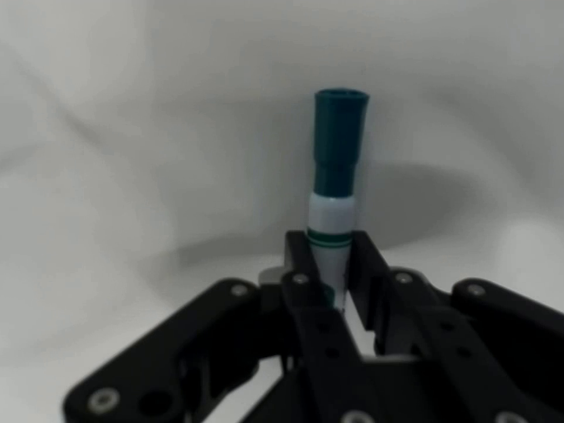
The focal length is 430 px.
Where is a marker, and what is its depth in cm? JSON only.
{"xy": [341, 103], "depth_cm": 13.8}
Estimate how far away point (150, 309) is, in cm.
20.3
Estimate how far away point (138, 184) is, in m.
0.181
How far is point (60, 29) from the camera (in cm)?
16.2
